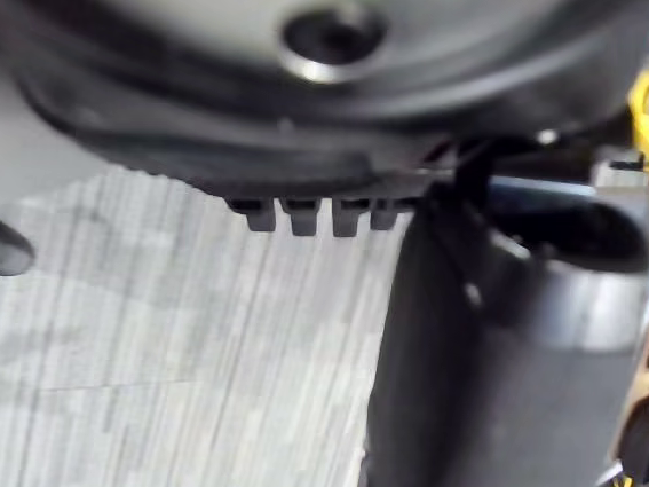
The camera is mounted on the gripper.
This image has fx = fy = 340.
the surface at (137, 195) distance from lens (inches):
24
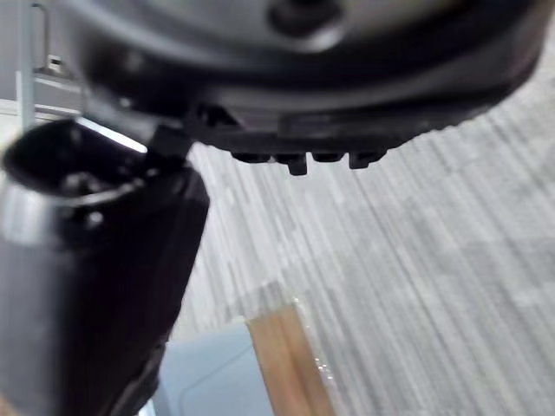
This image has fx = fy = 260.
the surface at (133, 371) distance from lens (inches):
3
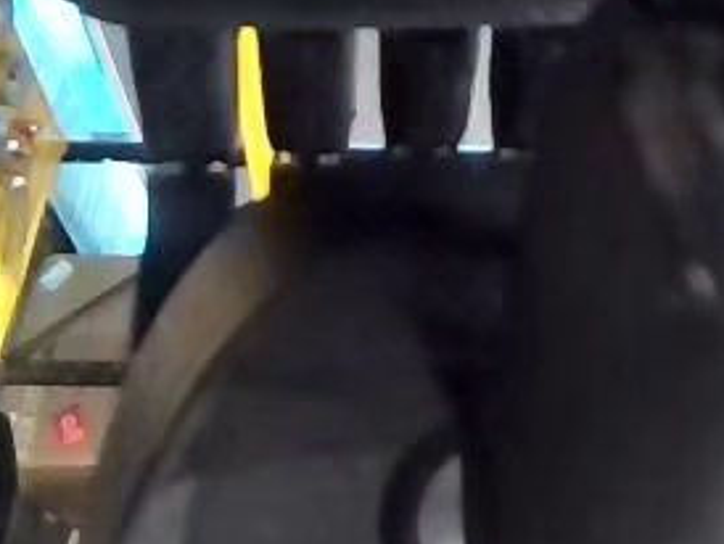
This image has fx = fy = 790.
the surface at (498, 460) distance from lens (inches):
3
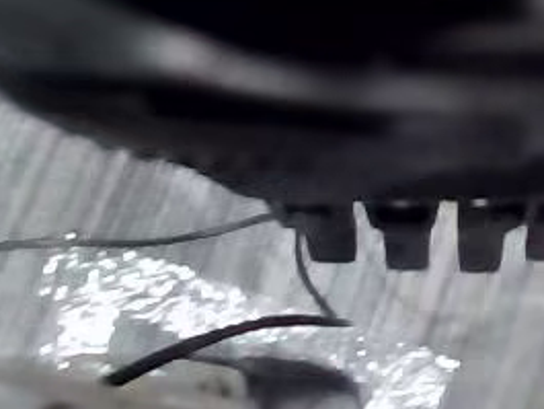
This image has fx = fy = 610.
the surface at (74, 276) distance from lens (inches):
28
